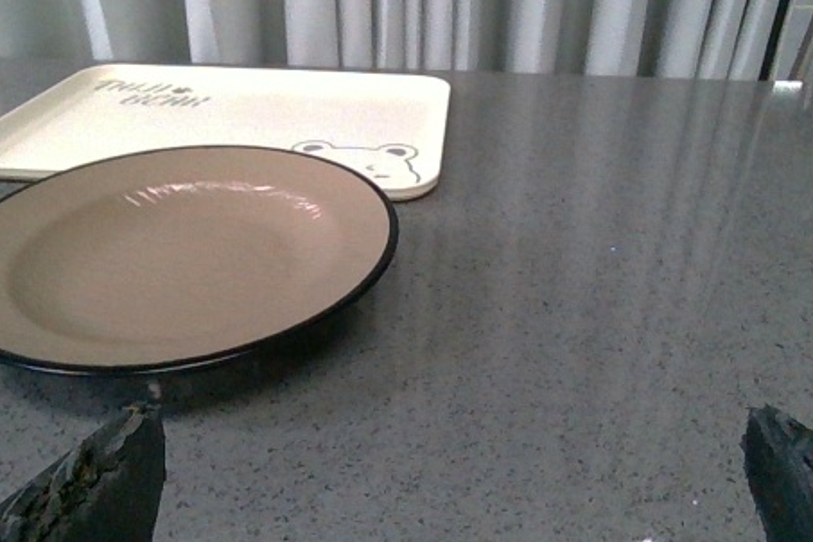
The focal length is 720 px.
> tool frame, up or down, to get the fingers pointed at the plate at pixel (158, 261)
It's down in the gripper's frame.
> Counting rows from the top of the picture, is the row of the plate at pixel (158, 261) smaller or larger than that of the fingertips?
The row number is smaller for the plate at pixel (158, 261).
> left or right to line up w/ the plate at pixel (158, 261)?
Confirmed: left.
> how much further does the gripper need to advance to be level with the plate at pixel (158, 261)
That'd be 10.4 in.
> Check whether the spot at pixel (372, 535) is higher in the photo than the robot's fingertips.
No.
